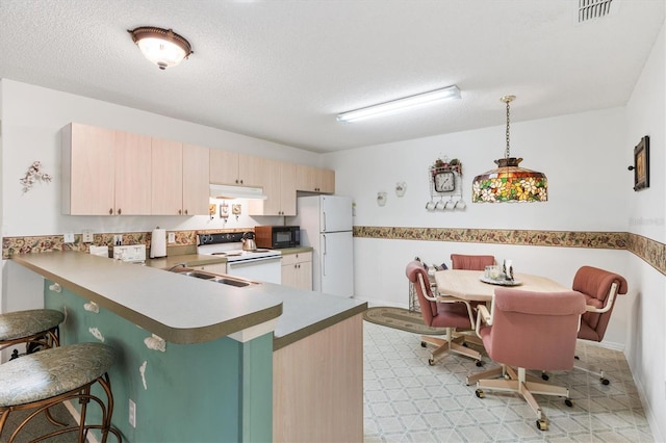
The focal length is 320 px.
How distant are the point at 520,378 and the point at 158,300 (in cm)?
255

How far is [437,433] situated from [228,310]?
1.81 meters

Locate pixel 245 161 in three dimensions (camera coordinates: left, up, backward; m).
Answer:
(1.16, 0.79, -4.24)

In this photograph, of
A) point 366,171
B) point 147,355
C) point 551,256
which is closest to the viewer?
point 147,355

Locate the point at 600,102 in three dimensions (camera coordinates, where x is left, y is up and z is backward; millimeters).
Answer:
(-2726, 1212, -3271)

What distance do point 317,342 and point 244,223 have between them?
351cm

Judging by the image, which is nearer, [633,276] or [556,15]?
[556,15]

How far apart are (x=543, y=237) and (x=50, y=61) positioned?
501 centimetres

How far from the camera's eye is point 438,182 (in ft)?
14.9

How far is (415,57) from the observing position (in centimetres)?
235

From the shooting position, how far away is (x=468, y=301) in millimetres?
2697

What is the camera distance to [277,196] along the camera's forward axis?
184 inches

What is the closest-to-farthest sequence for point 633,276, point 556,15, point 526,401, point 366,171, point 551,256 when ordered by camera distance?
point 556,15
point 526,401
point 633,276
point 551,256
point 366,171

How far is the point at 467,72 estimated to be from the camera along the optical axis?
257 centimetres

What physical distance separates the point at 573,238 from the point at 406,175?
2.22 m

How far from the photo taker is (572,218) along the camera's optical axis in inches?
144

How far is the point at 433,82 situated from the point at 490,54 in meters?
0.53

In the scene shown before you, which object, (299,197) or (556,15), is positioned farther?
(299,197)

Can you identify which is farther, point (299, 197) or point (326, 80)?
point (299, 197)

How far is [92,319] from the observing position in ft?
6.48

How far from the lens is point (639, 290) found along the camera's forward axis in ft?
8.90

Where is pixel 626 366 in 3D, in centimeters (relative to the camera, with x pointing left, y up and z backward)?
(-274, -136, -300)

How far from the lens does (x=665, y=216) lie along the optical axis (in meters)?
1.98
